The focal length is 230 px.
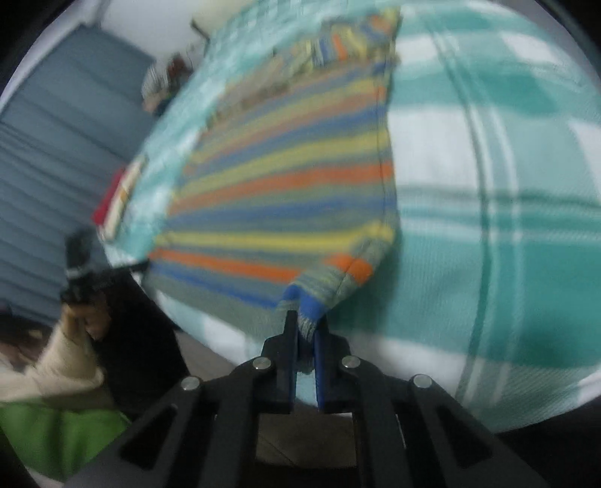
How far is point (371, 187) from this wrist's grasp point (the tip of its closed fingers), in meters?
0.095

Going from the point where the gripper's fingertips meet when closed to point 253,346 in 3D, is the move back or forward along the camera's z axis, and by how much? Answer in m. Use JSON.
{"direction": "forward", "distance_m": 0.050}

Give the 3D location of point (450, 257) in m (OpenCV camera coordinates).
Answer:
(0.079, -0.001, 0.105)

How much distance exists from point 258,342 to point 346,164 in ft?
0.504

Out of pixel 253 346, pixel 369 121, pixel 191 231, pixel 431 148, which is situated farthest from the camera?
pixel 191 231

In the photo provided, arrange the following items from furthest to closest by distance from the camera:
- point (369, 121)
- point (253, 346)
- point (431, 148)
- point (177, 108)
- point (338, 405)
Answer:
point (177, 108)
point (253, 346)
point (369, 121)
point (431, 148)
point (338, 405)

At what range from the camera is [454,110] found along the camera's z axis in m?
0.114

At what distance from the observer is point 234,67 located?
0.513 m

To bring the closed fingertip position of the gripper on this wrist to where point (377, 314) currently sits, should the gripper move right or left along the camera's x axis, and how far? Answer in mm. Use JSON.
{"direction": "right", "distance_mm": 42}

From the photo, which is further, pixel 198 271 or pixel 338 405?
pixel 198 271

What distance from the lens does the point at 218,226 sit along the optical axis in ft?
0.760

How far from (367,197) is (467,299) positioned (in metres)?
0.088

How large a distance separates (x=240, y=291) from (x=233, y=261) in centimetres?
3.1

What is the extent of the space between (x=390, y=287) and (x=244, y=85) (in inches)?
18.55

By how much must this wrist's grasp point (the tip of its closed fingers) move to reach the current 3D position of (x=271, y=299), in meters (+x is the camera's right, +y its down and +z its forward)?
(-0.024, -0.005, 0.043)

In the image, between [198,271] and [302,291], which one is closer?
[302,291]

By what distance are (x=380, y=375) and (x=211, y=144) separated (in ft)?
1.268

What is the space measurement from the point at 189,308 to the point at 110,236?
2.616ft

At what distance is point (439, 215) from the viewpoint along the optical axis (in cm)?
11.3

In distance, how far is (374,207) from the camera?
0.452ft

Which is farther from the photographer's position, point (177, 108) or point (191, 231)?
point (177, 108)

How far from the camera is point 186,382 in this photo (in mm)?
65

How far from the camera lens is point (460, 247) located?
0.103 m

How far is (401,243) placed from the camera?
12.5cm

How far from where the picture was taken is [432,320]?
106mm

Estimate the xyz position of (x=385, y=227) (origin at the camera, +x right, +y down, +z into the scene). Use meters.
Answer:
(0.049, -0.019, 0.131)

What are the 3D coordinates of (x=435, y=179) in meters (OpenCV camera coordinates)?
(0.079, -0.047, 0.114)
